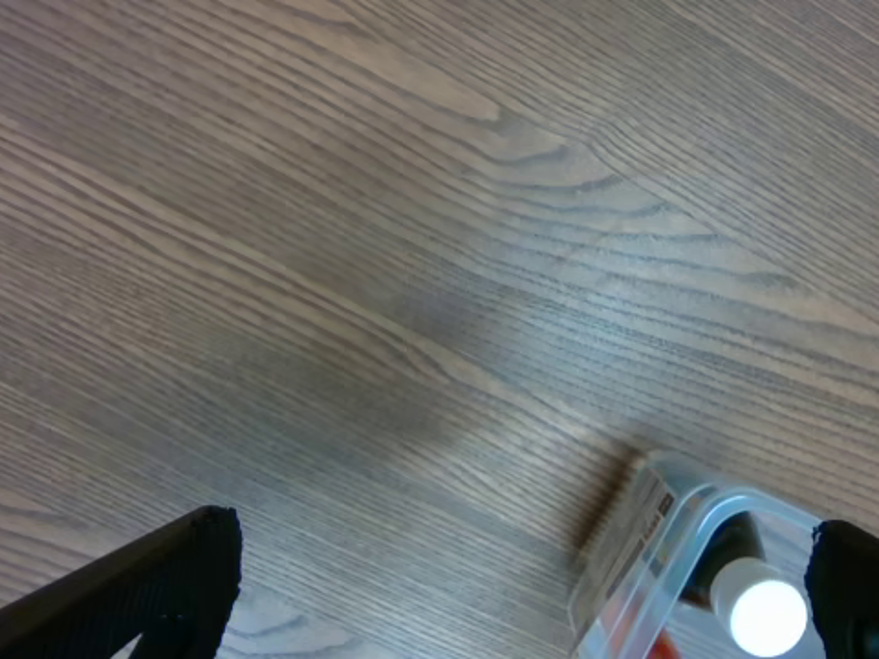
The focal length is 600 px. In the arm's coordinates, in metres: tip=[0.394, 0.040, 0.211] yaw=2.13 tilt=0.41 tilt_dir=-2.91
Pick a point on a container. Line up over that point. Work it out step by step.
Container: at (737, 614)
Going straight down, the gripper lands at: (464, 366)
Offset right in the image ≈ 0.096 m
Offset up in the image ≈ -0.079 m
Image right, in the arm's axes = (cos(yaw), sin(yaw)) = (cos(2.13), sin(2.13)) = (-0.531, 0.848)
Image up, in the arm's axes = (-sin(yaw), cos(yaw)) = (-0.848, -0.531)
Move = offset right · image right + offset up · image up = 0.096 · (-0.531, 0.848) + (-0.079) · (-0.848, -0.531) = (0.016, 0.123) m
Goal = tip + move = (0.394, 0.040) + (0.016, 0.123) = (0.410, 0.163) m
Length of the move = √(0.016² + 0.123²) = 0.124 m
Already lined up (within 0.02 m)? 0.124 ≥ 0.02, so no
